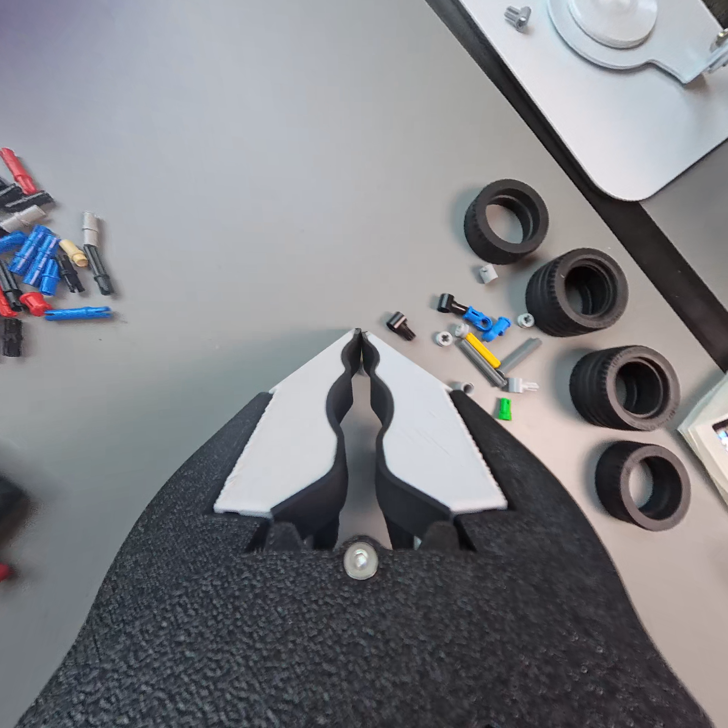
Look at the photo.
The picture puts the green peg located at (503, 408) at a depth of 0.157 m.
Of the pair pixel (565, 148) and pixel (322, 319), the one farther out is pixel (565, 148).
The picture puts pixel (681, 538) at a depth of 0.167 m.
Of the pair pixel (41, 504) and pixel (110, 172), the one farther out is pixel (110, 172).
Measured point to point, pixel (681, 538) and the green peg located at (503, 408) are 0.126 m apart.
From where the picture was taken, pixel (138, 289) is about 0.142 m away.
